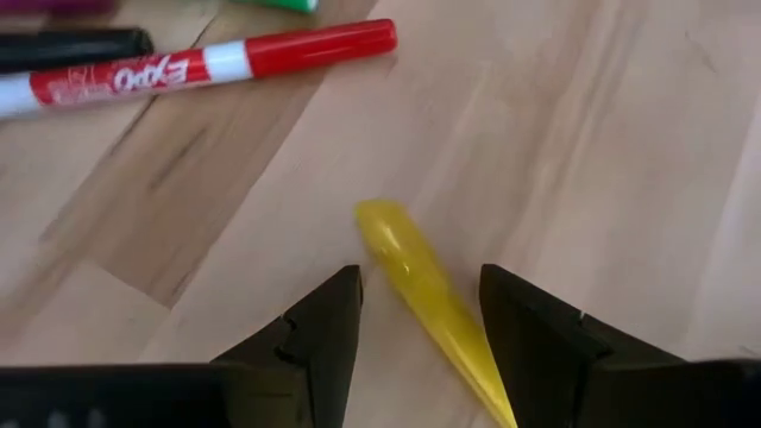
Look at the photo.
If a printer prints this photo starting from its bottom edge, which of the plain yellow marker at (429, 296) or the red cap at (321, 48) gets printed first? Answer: The plain yellow marker.
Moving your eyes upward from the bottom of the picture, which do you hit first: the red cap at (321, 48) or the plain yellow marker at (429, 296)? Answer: The plain yellow marker.
